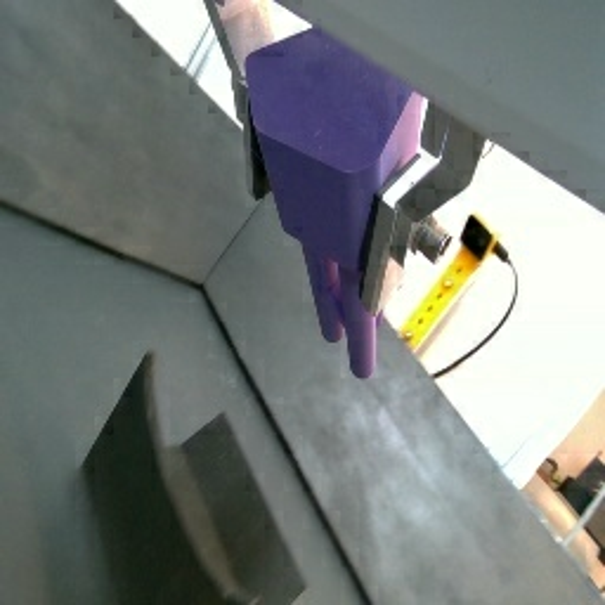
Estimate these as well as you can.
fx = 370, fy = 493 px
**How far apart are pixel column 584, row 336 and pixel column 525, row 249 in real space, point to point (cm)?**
The distance is about 11.6 cm.

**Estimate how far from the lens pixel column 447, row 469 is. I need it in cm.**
About 42.0 cm from the camera.

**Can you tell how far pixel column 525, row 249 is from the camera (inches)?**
21.0 in, roughly.

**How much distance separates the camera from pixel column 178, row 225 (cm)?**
Approximately 48.3 cm.

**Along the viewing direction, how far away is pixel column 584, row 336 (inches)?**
Its depth is about 18.8 in.

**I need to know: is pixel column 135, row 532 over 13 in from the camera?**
nope

